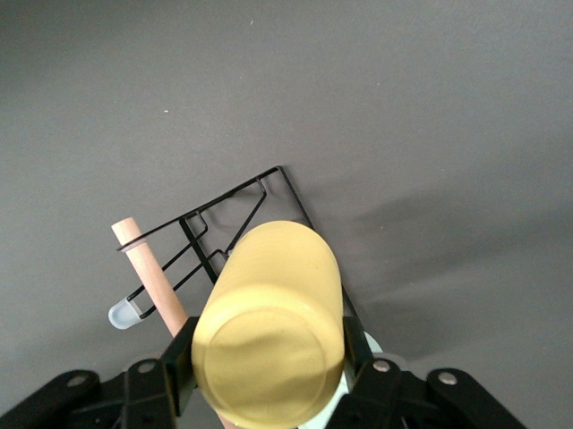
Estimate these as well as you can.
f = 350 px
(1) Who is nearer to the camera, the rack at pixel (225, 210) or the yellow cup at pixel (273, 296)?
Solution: Of the rack at pixel (225, 210) and the yellow cup at pixel (273, 296), the lower depth value goes to the yellow cup.
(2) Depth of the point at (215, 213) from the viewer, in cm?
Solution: The camera sees the point at (215, 213) at a depth of 38.6 centimetres.
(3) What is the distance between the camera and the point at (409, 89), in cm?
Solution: The point at (409, 89) appears at a camera distance of 32.3 centimetres.
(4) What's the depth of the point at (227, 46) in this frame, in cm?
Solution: From the lens, the point at (227, 46) is about 34.4 centimetres away.
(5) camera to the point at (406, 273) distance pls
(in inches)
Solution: The point at (406, 273) is at a depth of 14.2 inches.
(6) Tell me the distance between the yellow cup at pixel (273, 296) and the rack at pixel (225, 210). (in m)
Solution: Taking depth into account, the yellow cup at pixel (273, 296) and the rack at pixel (225, 210) are 0.270 metres apart.
